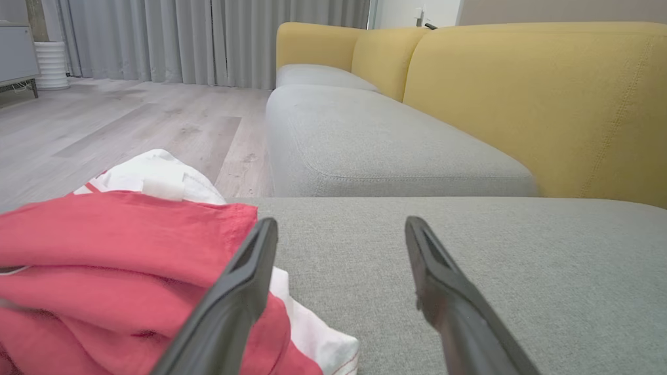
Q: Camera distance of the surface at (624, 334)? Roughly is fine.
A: 22 centimeters
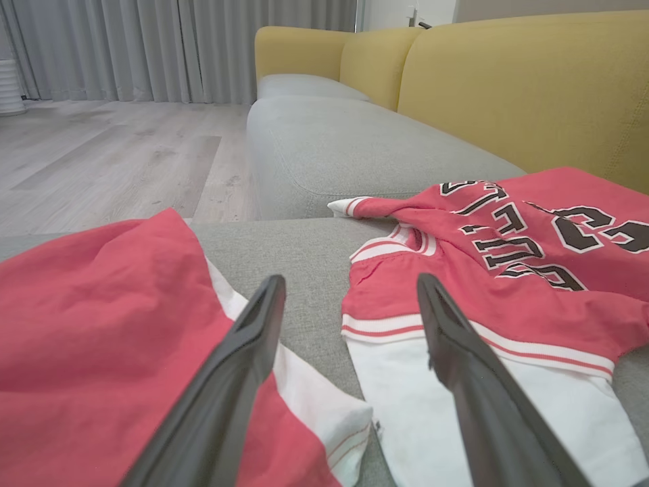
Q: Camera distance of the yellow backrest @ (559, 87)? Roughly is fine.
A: 68 centimeters
